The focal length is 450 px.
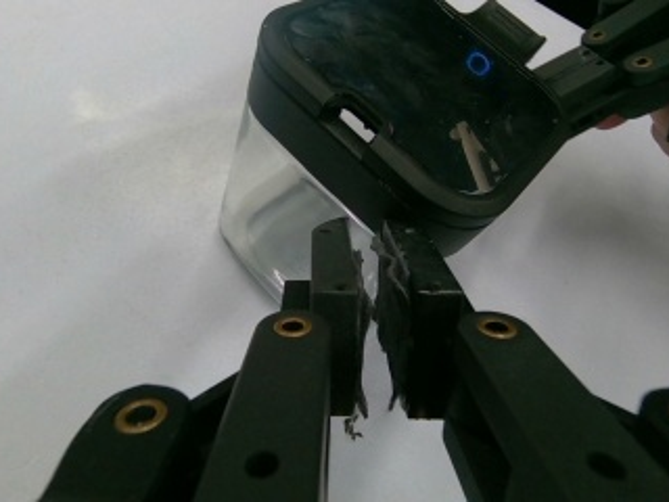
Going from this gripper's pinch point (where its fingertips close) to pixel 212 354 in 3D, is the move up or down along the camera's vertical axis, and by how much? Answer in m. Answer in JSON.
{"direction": "down", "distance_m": 0.028}

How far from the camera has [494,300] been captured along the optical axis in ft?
0.666

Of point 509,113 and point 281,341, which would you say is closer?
point 281,341

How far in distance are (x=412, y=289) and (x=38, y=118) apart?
6.79 inches

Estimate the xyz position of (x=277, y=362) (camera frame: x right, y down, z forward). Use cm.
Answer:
(-0.8, 1.6, 6.5)

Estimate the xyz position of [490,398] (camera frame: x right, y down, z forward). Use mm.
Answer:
(21, 20, 62)

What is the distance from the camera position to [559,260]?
233 millimetres

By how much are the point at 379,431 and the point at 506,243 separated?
0.393 ft

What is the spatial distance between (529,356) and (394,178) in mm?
45

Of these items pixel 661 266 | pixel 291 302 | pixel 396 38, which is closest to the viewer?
pixel 291 302

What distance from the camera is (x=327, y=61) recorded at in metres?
0.103

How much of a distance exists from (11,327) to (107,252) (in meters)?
0.037

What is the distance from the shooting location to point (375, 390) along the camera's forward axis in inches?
6.34

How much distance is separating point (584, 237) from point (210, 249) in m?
0.200

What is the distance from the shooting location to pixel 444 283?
0.256 ft

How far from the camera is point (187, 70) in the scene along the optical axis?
21.6 centimetres

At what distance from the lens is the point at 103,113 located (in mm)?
185

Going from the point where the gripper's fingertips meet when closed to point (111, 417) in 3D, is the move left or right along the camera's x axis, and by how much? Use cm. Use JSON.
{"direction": "left", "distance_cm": 3.5}

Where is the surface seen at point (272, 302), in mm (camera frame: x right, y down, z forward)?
(-23, 19, 166)

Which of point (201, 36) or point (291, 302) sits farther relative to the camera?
point (201, 36)

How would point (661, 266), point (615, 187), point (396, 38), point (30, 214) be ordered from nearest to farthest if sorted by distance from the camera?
point (396, 38), point (30, 214), point (661, 266), point (615, 187)

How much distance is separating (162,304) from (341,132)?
0.091m

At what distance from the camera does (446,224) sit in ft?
0.324

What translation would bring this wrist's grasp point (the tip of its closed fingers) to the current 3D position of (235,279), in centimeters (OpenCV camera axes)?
(-4.3, 0.4, 5.3)

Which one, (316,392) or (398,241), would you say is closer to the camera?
(316,392)

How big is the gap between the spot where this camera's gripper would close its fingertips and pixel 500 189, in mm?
43

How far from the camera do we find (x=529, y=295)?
8.36 inches
